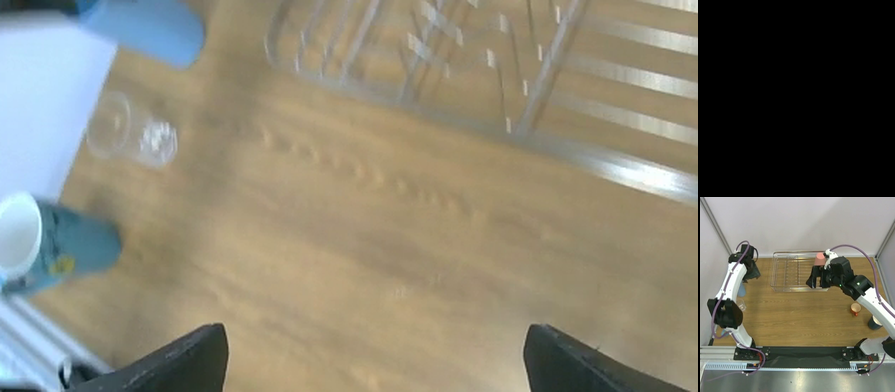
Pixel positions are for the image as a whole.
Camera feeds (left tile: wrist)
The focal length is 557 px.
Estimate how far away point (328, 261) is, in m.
0.506
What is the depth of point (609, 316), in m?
0.401
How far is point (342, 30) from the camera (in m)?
0.532
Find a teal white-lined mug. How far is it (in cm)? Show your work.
Position in the image: (44, 242)
Endpoints: (55, 202), (55, 284)
Span in pixels = 284 - 202 = 82 px
Real span ~ 8.5 cm
Distance from the camera = focal length * real span / span in pixels = 557 * 8.5 / 82 = 57.7 cm
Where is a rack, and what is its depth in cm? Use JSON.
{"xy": [584, 68], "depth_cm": 42.9}
